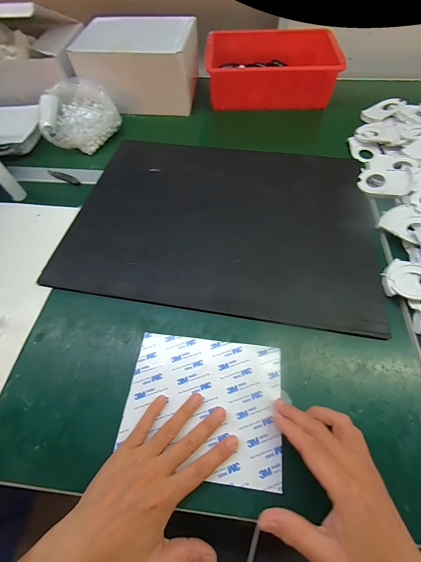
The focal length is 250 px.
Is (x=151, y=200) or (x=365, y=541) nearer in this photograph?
(x=365, y=541)

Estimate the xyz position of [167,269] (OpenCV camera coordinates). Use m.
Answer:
(-0.063, -0.016, 0.366)

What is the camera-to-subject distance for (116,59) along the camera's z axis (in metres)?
0.496

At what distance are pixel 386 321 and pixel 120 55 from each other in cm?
66.4

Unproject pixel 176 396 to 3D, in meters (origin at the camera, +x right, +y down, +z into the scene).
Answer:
(-0.039, 0.134, 0.288)

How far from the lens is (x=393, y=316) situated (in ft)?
1.078

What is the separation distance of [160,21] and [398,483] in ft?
2.907

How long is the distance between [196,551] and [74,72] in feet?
2.630

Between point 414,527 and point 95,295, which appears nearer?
point 414,527

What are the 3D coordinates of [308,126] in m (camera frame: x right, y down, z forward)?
(0.247, -0.387, 0.623)

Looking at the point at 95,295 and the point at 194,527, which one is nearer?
the point at 95,295

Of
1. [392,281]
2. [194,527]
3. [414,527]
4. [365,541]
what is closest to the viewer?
[365,541]

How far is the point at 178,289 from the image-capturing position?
0.346 metres

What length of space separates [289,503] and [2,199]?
0.647m

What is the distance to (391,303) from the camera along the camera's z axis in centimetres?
33.5

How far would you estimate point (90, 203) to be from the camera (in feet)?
1.446

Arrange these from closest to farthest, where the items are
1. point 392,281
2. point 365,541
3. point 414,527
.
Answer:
point 365,541
point 414,527
point 392,281

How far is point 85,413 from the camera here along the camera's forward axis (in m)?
0.282

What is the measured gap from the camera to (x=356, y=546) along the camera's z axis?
0.183 meters

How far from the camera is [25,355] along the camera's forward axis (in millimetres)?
315

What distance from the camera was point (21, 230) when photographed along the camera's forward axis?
412mm

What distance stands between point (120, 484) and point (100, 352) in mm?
141

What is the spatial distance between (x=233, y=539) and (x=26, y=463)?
33.5 centimetres
